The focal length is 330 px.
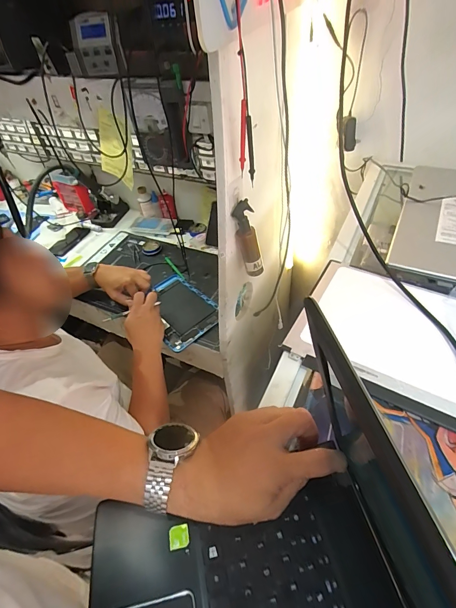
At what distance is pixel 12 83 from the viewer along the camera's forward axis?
0.725 m

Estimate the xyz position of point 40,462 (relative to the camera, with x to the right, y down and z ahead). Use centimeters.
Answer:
(-16.3, 13.8, 28.3)

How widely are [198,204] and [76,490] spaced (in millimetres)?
948

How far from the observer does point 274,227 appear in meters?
0.831

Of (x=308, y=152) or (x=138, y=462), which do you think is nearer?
(x=138, y=462)

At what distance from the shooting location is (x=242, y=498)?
0.268m

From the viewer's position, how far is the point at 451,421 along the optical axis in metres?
0.374

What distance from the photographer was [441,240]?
0.568 metres

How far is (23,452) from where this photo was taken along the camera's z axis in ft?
0.928

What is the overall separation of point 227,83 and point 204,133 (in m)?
0.133

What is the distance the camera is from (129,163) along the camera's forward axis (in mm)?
708

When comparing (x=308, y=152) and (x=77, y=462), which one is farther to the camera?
(x=308, y=152)

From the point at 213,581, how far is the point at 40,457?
0.185 metres

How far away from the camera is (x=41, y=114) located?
75.0 centimetres

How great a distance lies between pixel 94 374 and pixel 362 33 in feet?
2.906

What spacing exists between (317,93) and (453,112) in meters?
0.322

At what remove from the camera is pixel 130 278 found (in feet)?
2.872

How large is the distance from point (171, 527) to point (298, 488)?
0.129 m

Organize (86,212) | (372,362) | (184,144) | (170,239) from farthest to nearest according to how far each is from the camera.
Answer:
(86,212) > (170,239) > (184,144) > (372,362)

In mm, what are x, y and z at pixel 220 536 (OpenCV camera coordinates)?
(-7, 217, 304)

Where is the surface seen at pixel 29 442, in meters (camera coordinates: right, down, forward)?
(-0.174, 0.121, 0.286)

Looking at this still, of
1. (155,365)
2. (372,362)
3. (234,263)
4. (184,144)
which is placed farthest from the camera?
(155,365)
